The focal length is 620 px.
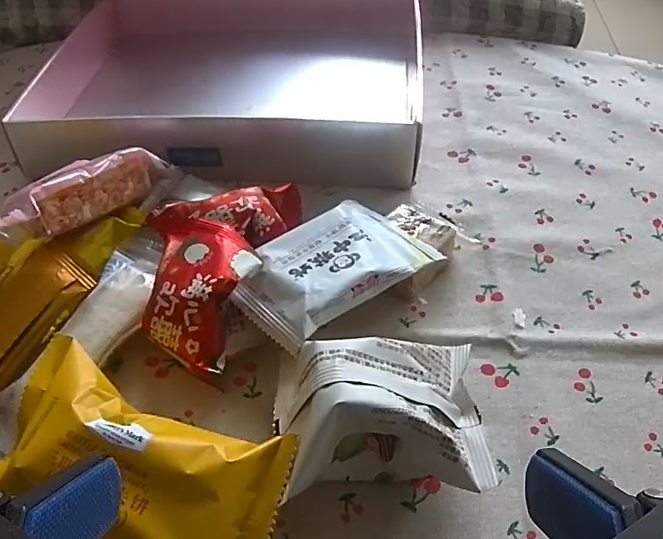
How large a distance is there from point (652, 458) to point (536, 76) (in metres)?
0.305

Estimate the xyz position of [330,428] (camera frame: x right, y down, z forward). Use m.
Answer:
(0.000, 0.054, 0.208)

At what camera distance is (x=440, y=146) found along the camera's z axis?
1.260ft

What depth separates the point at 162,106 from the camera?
41.9 centimetres

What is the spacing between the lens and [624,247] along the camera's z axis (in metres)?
0.324

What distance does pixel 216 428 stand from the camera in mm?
255

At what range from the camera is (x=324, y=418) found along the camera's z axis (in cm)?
20.7

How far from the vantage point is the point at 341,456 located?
221 millimetres

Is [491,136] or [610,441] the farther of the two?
[491,136]

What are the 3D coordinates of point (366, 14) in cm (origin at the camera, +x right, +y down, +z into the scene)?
(2.8, -20.4, 46.9)

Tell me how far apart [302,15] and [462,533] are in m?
0.408

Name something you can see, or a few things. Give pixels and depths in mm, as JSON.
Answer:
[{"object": "yellow waffle packet", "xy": [156, 481], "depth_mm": 200}, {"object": "grey-white packet", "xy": [341, 264], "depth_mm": 267}, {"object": "white crumpled packet", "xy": [391, 406], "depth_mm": 209}]

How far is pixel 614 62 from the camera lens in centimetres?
46.4

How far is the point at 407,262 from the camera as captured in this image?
0.898 feet

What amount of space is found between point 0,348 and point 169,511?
0.412ft

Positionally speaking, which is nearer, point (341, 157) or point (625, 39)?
point (341, 157)

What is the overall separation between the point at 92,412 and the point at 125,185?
0.468ft

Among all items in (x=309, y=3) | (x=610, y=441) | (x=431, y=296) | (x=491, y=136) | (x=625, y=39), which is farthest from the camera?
(x=625, y=39)
